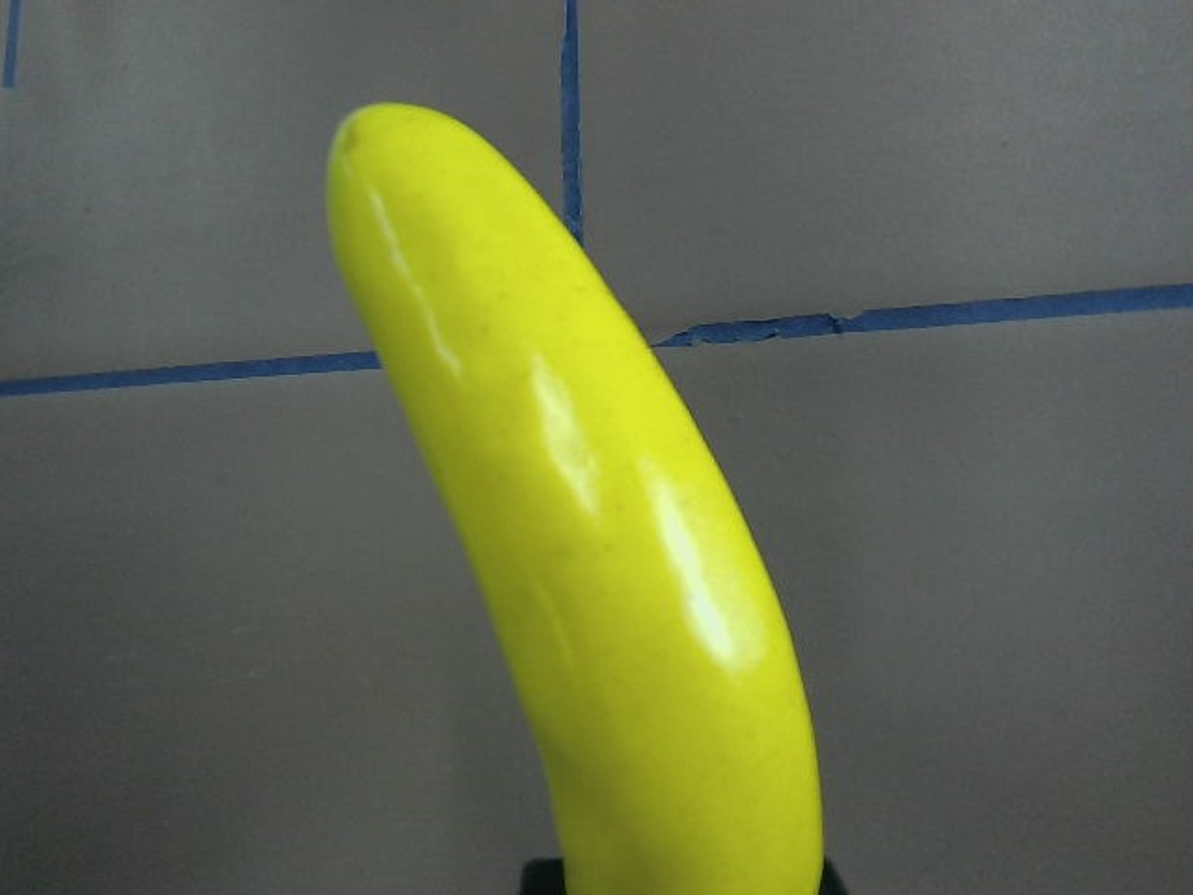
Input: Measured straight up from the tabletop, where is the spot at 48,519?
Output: Its height is 0.000 m.
